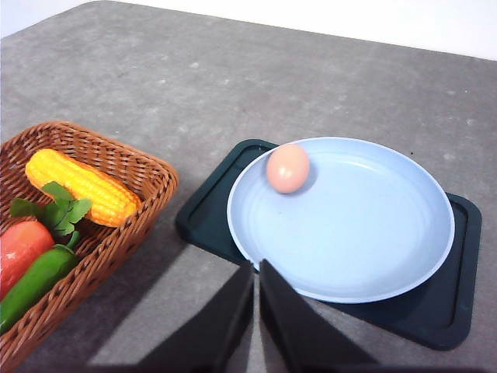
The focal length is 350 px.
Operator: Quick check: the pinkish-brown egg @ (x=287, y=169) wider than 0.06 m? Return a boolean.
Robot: False
